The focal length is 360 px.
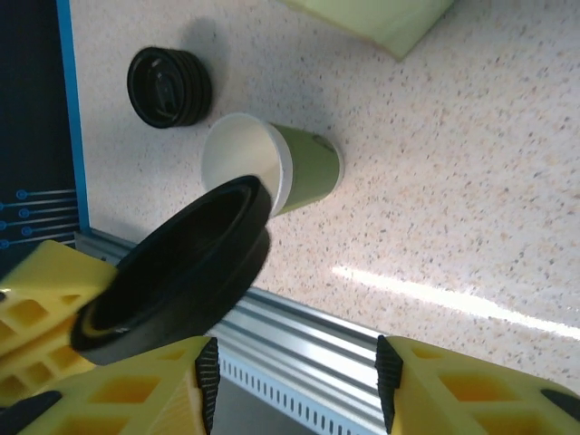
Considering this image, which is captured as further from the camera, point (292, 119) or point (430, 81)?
point (292, 119)

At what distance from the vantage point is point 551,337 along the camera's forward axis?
0.828 ft

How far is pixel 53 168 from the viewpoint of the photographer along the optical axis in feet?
2.35

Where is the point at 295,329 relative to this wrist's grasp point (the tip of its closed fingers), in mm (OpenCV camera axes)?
(4, 89, 312)

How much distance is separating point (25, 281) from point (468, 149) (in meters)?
0.28

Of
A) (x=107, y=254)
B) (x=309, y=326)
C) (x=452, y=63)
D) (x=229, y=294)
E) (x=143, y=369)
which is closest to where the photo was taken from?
(x=143, y=369)

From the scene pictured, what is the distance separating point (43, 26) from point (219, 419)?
0.78m

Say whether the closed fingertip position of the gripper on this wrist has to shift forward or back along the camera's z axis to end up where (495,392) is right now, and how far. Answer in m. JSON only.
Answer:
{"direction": "back", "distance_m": 0.028}

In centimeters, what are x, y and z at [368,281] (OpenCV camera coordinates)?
(7.3, 5.7, 33.8)

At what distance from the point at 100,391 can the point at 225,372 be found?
47.7 cm

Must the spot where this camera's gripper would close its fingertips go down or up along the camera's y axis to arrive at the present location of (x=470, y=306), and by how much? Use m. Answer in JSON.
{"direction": "down", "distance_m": 0.034}

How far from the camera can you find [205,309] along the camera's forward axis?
0.377 feet

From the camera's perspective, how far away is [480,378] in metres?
0.07

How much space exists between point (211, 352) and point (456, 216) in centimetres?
24.8

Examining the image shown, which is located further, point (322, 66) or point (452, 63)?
point (322, 66)

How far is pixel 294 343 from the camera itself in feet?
1.34

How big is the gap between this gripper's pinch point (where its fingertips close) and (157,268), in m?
0.10

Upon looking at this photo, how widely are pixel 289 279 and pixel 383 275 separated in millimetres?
115

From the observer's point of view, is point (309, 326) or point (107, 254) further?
point (107, 254)

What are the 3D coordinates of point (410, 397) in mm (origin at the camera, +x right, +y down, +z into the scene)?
(23, 34, 69)

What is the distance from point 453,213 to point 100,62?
1.991 ft

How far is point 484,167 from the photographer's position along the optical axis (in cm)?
26.3

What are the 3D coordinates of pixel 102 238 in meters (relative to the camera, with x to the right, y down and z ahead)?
(-0.370, 0.035, 0.691)

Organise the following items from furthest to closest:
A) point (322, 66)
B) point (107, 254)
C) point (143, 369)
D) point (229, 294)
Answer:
1. point (107, 254)
2. point (322, 66)
3. point (229, 294)
4. point (143, 369)

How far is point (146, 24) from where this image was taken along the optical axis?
1.630ft

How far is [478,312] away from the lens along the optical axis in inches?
11.04

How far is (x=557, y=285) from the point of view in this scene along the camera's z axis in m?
0.24
